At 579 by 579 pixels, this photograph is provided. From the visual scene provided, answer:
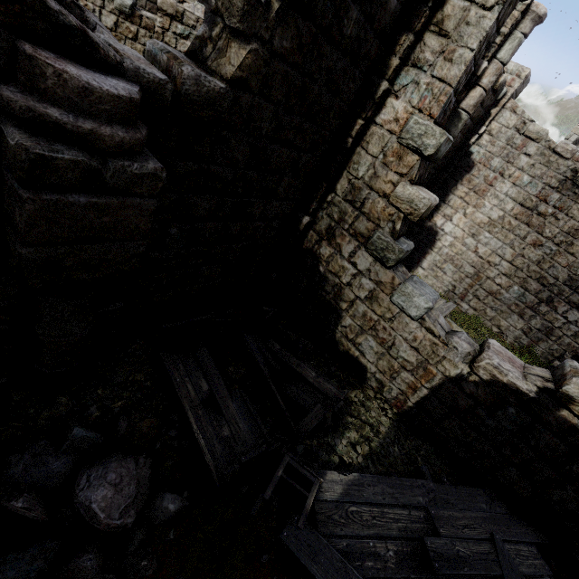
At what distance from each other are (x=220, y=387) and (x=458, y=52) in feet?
20.9

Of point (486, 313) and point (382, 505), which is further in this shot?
point (486, 313)

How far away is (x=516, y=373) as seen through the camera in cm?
492

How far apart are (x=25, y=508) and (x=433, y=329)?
592 centimetres

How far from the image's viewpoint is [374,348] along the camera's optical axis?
6.26 metres

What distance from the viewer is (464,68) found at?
4.46 meters

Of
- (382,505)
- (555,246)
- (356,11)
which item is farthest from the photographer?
(555,246)

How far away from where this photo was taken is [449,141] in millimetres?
5102

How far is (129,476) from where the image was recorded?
3195 mm

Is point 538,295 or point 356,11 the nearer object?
point 356,11

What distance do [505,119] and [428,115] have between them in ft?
31.1

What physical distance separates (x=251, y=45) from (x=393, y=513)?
250 inches

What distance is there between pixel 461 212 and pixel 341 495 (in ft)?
41.2

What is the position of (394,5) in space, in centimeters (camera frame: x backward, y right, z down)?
(-425, 155, -416)

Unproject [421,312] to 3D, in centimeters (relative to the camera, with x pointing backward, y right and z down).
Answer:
(-548, 249, 44)

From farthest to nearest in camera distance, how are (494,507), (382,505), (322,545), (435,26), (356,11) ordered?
1. (494,507)
2. (435,26)
3. (382,505)
4. (356,11)
5. (322,545)

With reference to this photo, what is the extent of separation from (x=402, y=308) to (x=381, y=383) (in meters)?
1.83

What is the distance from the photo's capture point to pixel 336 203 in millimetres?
6102

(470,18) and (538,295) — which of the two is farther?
(538,295)

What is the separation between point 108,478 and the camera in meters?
3.06

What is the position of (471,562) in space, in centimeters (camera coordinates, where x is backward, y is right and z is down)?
(-406, 256, 383)

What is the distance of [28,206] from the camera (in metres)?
2.00

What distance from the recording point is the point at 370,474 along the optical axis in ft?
15.8
